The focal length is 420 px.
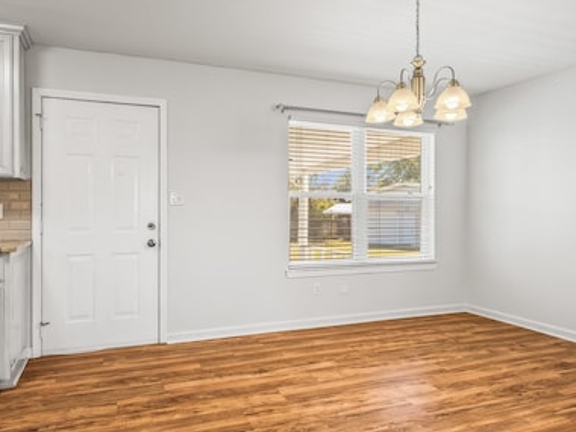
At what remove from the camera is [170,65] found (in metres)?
3.67

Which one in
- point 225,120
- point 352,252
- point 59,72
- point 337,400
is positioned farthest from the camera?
point 352,252

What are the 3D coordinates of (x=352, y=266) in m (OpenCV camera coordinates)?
(0.65, 0.53, 4.59)

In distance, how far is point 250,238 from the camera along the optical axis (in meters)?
4.05

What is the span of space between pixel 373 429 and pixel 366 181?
2.82 metres

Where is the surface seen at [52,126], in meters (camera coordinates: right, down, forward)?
(-1.96, -0.74, 3.23)

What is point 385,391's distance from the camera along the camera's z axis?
288cm

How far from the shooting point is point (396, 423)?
2464 mm

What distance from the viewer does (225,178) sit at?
154 inches

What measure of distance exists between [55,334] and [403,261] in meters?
3.60

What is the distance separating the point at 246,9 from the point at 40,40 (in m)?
1.71

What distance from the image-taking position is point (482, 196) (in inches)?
199

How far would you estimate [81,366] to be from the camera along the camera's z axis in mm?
3068

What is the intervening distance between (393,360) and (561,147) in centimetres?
265

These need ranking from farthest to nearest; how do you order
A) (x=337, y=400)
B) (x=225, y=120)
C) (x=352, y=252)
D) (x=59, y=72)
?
(x=352, y=252) > (x=225, y=120) > (x=59, y=72) > (x=337, y=400)

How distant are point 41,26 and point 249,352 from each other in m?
3.02

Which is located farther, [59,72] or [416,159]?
[416,159]

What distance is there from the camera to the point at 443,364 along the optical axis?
3427mm

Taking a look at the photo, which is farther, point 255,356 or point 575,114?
point 575,114

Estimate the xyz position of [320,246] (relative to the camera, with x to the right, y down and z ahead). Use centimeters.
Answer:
(31, 31, 447)

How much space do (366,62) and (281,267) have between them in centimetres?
208

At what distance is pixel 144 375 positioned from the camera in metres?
2.96
